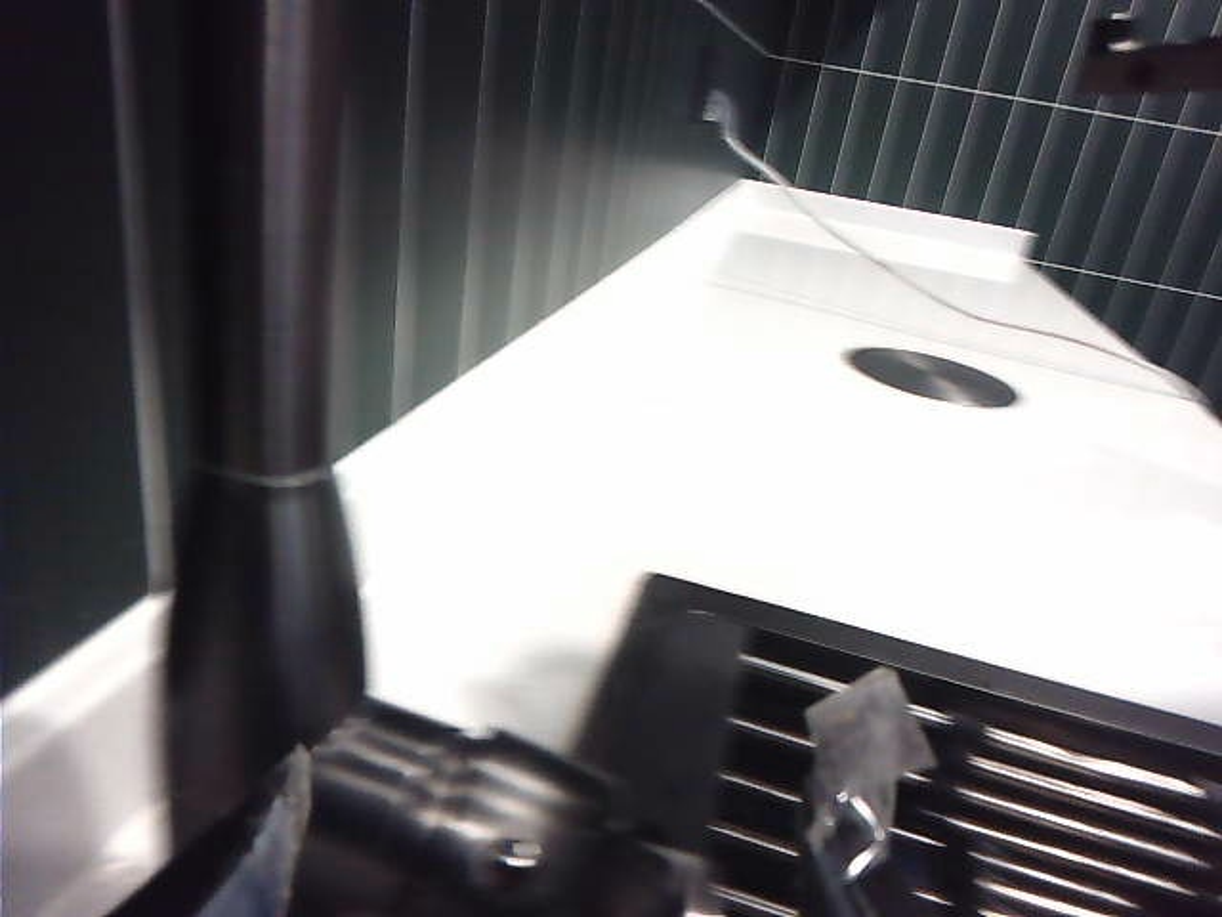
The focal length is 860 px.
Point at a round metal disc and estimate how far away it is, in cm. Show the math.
Pixel: (919, 373)
Edge pixels: (846, 355), (1016, 398)
Size in the image = √((1016 − 846)² + (398 − 355)²) = 175 px
Actual size ≈ 16.3 cm
Distance = focal length × actual size / size in the image = 860 × 16.3 / 175 = 80.1 cm
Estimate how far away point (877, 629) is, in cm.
41.3
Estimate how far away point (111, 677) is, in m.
0.229
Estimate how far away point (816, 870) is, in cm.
8.6
